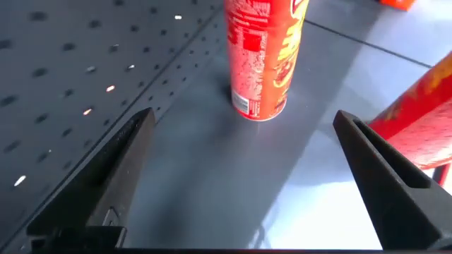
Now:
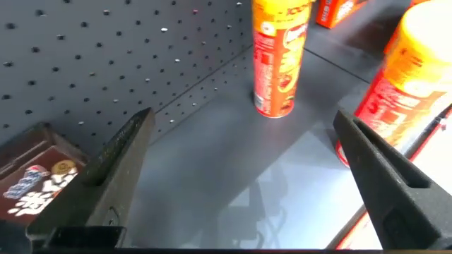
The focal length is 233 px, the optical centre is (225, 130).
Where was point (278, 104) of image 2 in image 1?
[271, 103]
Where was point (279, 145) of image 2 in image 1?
[282, 162]
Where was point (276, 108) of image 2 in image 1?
[268, 108]
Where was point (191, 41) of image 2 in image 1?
[109, 28]
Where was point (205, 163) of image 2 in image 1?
[182, 215]
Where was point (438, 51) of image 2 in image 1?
out of view
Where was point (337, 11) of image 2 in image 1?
out of view
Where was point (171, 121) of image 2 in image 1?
hidden
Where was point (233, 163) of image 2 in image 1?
[223, 205]
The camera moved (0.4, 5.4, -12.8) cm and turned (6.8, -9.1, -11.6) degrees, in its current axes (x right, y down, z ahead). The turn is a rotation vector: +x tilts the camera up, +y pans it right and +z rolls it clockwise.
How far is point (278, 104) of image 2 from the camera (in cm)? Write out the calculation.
Match in image 1: (271, 103)
Lens distortion: small
Without the rotation = (271, 103) rotated by (-6.8, 9.1, 11.6) degrees = (312, 144)
Shift in y = 144 - 104 = 40 px
Pixels from centre = 144 - 130 = 14 px
Depth = (focal length * move down - pixels from centre * move ahead) / shift = (233 * 5.4 - 14 * (-12.8)) / 40 = (1258.2 - (-179.2)) / 40 = 1437.4 / 40 = 35.9 cm
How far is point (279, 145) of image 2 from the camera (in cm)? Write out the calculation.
Match in image 1: (282, 162)
Lens distortion: small
Without the rotation = (282, 162) rotated by (-6.8, 9.1, 11.6) degrees = (314, 209)
Shift in y = 209 - 145 = 64 px
Pixels from centre = 209 - 130 = 79 px
Depth = (focal length * move down - pixels from centre * move ahead) / shift = (233 * 5.4 - 79 * (-12.8)) / 64 = (1258.2 - (-1011.2)) / 64 = 2269.4 / 64 = 35.5 cm
